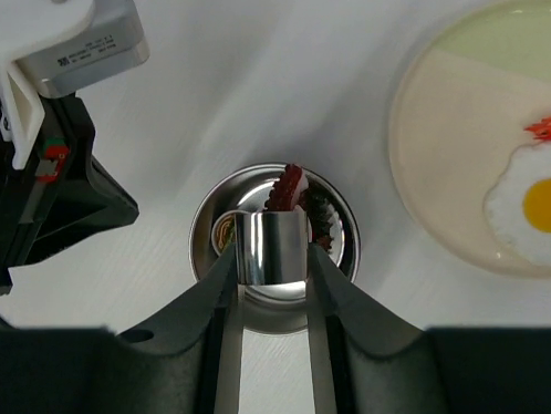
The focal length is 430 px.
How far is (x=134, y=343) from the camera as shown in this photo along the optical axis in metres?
0.069

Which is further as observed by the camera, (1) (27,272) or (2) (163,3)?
(1) (27,272)

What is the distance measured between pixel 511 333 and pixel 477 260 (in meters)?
0.319

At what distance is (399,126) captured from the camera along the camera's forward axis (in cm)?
33.1

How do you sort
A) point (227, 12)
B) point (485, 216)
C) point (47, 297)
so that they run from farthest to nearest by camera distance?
point (47, 297) → point (227, 12) → point (485, 216)

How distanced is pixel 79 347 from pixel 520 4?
0.375m

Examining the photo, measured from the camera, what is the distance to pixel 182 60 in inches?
14.35

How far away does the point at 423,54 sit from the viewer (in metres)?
0.324

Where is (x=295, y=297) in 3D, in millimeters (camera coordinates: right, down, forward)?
(17, 73, 352)

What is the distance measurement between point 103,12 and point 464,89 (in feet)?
0.893

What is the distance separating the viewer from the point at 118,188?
0.257 meters

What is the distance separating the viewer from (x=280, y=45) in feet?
1.150

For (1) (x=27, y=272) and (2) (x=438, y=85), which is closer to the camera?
(2) (x=438, y=85)

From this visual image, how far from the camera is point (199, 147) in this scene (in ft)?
1.196

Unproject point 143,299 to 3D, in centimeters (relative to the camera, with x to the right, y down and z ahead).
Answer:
(-11.5, 8.0, 37.8)

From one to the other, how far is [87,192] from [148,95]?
0.166 m

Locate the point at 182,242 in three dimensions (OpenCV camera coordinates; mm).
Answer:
(-79, 30, 370)

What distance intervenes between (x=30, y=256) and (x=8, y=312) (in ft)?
0.723

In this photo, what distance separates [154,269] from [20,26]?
267 mm

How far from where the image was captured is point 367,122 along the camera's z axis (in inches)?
13.45

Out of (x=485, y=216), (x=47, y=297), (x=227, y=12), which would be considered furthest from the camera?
(x=47, y=297)

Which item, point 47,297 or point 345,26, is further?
point 47,297

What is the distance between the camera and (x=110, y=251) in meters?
0.381
